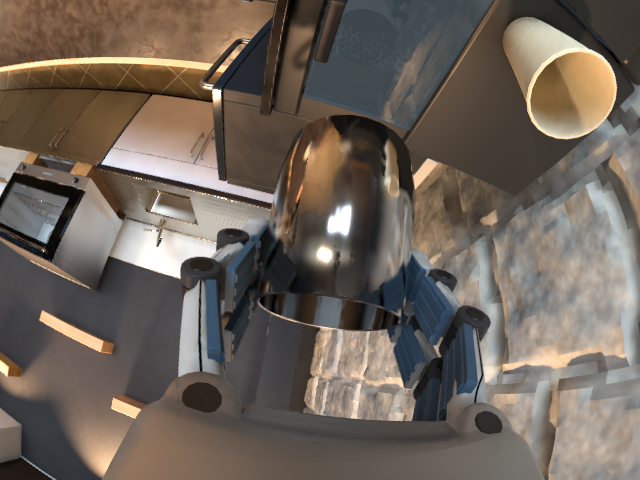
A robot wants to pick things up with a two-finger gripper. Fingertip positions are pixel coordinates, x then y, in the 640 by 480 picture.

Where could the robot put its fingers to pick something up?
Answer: [[517, 108], [595, 40]]

